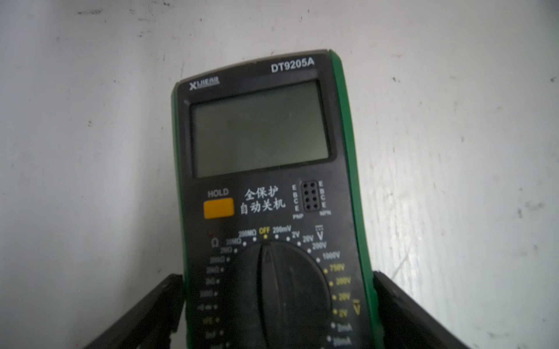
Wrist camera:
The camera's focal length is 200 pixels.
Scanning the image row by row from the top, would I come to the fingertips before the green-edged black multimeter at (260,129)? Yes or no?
No.
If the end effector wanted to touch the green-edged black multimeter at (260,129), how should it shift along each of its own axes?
0.7 cm left, 6.3 cm up, 2.6 cm forward.
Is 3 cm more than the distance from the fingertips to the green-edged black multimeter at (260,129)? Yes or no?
No.
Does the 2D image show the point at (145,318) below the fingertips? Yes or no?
Yes.
